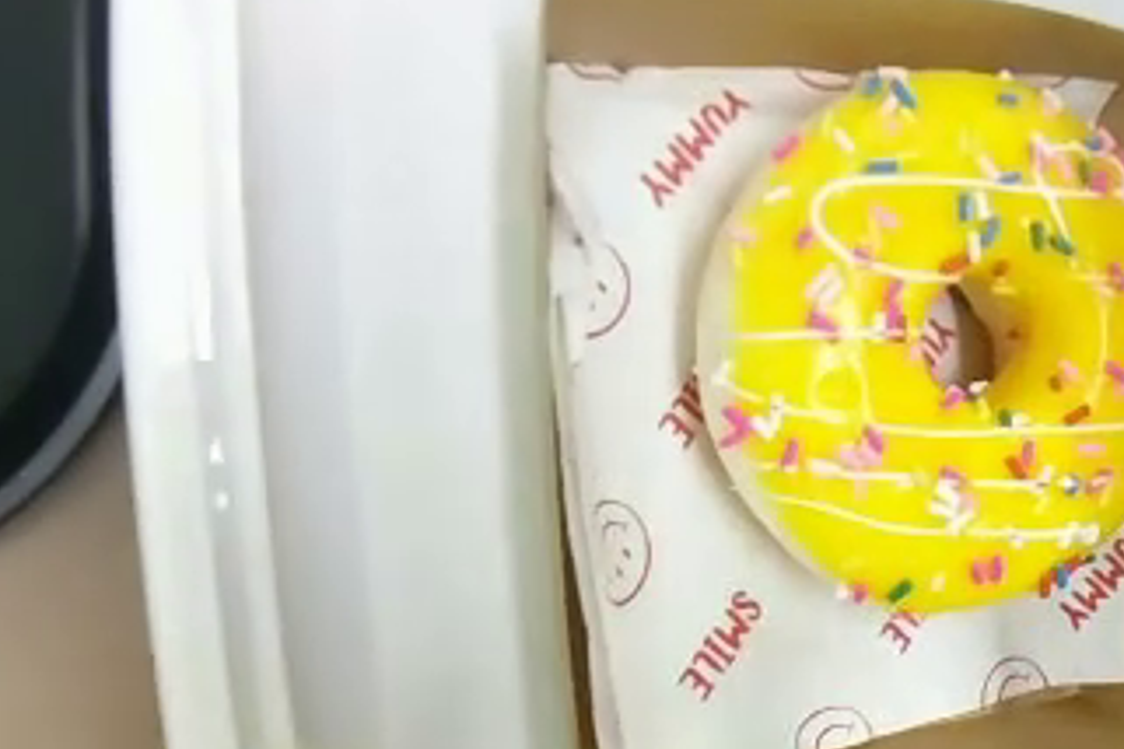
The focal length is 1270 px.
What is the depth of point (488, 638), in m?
0.210
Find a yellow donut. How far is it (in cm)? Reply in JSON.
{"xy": [919, 491], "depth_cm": 20.0}
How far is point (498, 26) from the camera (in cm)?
20.2
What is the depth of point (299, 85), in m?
0.188
